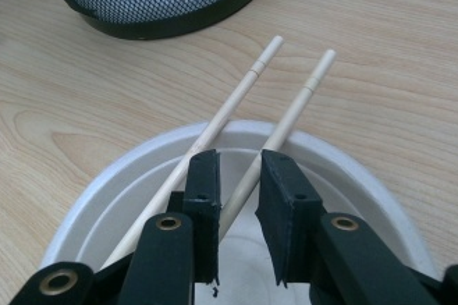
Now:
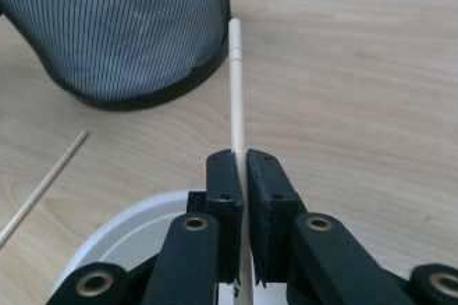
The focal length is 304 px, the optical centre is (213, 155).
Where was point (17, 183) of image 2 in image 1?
[20, 113]
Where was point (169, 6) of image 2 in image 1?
out of view
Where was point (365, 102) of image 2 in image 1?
[440, 40]
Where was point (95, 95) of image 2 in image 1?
[111, 17]
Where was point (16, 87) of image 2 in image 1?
[19, 9]
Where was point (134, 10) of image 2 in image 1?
out of view
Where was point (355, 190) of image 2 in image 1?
[427, 141]
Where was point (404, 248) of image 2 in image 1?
out of view
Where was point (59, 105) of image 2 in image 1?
[68, 30]
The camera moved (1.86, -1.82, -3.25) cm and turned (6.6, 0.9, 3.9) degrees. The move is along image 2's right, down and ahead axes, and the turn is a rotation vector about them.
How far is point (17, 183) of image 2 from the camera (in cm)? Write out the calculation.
Same point in image 1: (20, 113)
Lens distortion: small
With the camera's turn undone = (20, 113) rotated by (-6.6, -0.9, -3.9) degrees = (13, 161)
Shift in y = 161 - 183 = -22 px
Pixels from centre = 161 - 155 = 6 px
Depth = (focal length × move down - pixels from centre × move ahead) / shift = (304 × (-1.82) - 6 × (-3.25)) / (-22) = (-553.28 - (-19.5)) / (-22) = -533.78 / (-22) = 24.3 cm
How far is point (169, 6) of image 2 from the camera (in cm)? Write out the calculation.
Same point in image 1: out of view, so can't triangulate
Depth ≈ 22.5 cm
